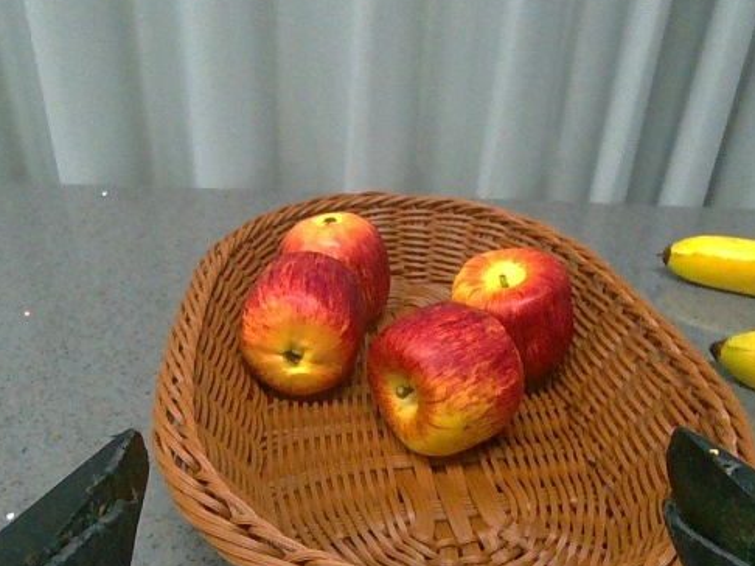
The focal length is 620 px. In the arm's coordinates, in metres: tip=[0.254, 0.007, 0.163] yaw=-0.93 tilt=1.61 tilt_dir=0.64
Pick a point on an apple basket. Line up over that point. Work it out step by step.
Apple basket: at (488, 557)
Where the gripper would land: below the image
Error right in the image ≈ 0.053 m
Error up in the image ≈ 0.091 m
Image right, in the arm's axes = (cos(yaw), sin(yaw)) = (cos(-0.93), sin(-0.93)) = (0.598, -0.802)
Image up, in the arm's axes = (-sin(yaw), cos(yaw)) = (0.802, 0.598)
Move = error right * image right + error up * image up = 0.053 * (0.598, -0.802) + 0.091 * (0.802, 0.598) = (0.105, 0.012) m
Target = tip + move = (0.254, 0.007) + (0.105, 0.012) = (0.359, 0.019) m
Distance to move = sqrt(0.105^2 + 0.012^2) = 0.106 m
Lined up already (within 0.02 m)? 0.106 >= 0.02, so no
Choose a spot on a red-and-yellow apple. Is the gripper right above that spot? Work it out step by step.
Red-and-yellow apple: at (305, 311)
Where the gripper would land: below the image
Error right in the image ≈ -0.024 m
Error up in the image ≈ 0.184 m
Image right, in the arm's axes = (cos(yaw), sin(yaw)) = (cos(-0.93), sin(-0.93)) = (0.598, -0.802)
Image up, in the arm's axes = (-sin(yaw), cos(yaw)) = (0.802, 0.598)
Move = error right * image right + error up * image up = -0.024 * (0.598, -0.802) + 0.184 * (0.802, 0.598) = (0.133, 0.129) m
Target = tip + move = (0.254, 0.007) + (0.133, 0.129) = (0.387, 0.136) m
Distance to move = sqrt(0.133^2 + 0.129^2) = 0.185 m
Lined up (within 0.02 m)? 0.185 >= 0.02, so no
